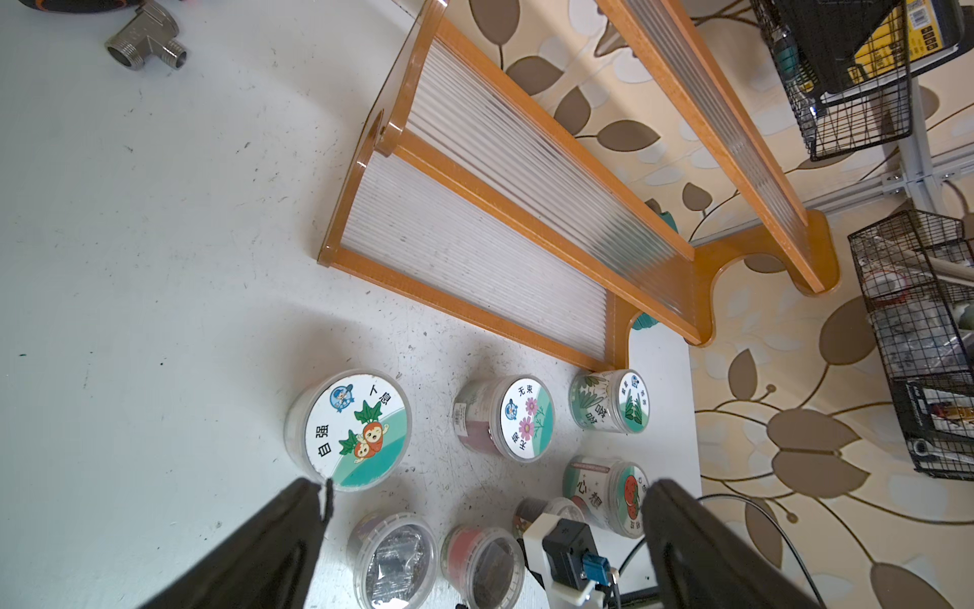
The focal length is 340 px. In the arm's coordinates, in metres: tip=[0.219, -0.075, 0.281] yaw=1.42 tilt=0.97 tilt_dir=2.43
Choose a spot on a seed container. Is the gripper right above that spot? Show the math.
Seed container: at (481, 564)
Spot straight below the gripper: (320, 451)
Error right in the image ≈ 0.171 m
Error up in the image ≈ -0.108 m
Image right, in the arm's axes = (cos(yaw), sin(yaw)) = (cos(1.42), sin(1.42)) = (0.150, 0.989)
Image up, in the arm's axes = (-sin(yaw), cos(yaw)) = (-0.989, 0.150)
Move = error right · image right + error up · image up = 0.171 · (0.150, 0.989) + (-0.108) · (-0.989, 0.150) = (0.132, 0.153) m
New position = tip + move = (0.219, -0.075) + (0.132, 0.153) = (0.351, 0.078) m
Distance to move = √(0.132² + 0.153²) = 0.202 m
Lined up (within 0.02 m)? 0.202 ≥ 0.02, so no
